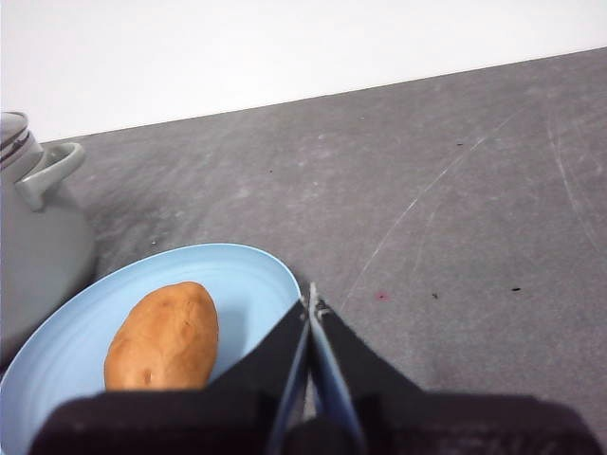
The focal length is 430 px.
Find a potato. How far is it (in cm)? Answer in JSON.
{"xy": [163, 348], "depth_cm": 23.7}
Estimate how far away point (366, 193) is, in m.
0.436
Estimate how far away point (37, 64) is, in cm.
78.6
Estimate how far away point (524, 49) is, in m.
0.683
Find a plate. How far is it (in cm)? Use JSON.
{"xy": [55, 369], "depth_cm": 30.0}
